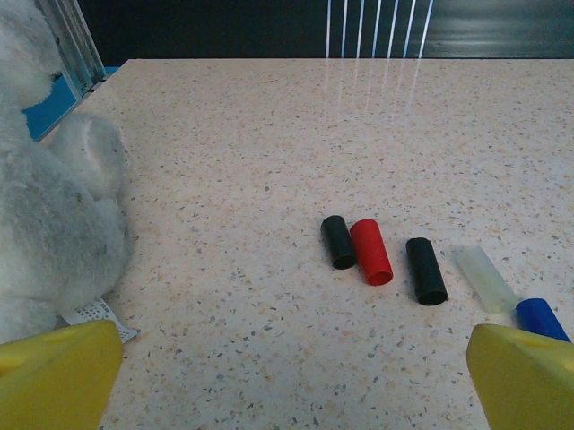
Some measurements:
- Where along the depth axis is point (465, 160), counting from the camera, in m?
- About 0.272 metres from the camera.
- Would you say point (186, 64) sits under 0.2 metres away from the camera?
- no
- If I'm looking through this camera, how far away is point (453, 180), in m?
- Point (453, 180) sits about 0.257 metres away.
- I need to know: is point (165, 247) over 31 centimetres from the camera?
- no
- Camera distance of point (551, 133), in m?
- The camera is 0.292 metres from point (551, 133).
